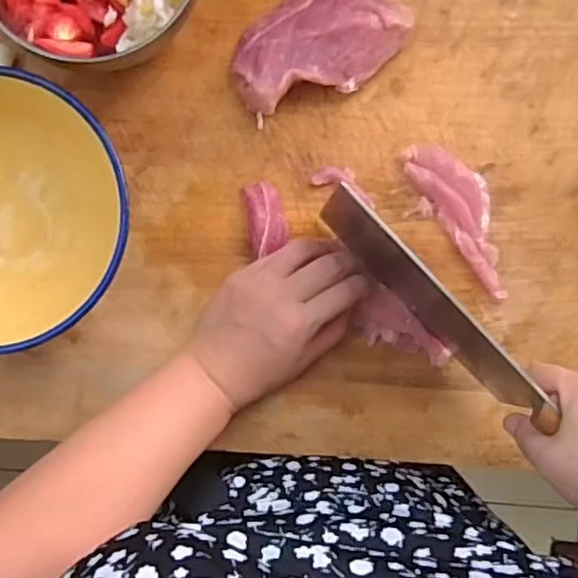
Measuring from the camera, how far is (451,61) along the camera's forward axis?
1.611 feet

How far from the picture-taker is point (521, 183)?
49.0 cm

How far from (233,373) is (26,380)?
160 mm

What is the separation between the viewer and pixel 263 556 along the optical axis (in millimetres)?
280

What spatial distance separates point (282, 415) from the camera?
0.473 m

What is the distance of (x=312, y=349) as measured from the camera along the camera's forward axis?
44.6cm

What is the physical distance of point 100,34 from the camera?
45.0cm

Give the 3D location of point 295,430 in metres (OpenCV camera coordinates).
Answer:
(0.004, 0.105, 0.473)

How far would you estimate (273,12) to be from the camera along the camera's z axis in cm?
47.0

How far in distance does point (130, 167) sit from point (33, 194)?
71 millimetres

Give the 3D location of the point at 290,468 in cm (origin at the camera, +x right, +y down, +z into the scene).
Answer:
(0.0, 12.4, 44.0)

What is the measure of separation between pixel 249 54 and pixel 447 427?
304 millimetres

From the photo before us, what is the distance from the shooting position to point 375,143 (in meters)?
0.483

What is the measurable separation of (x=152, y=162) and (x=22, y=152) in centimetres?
8.9

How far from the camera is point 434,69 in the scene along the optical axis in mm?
490

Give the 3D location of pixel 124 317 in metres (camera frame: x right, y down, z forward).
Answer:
(-0.122, 0.022, 0.473)

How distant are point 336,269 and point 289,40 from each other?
0.534 ft

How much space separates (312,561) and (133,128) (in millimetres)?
331
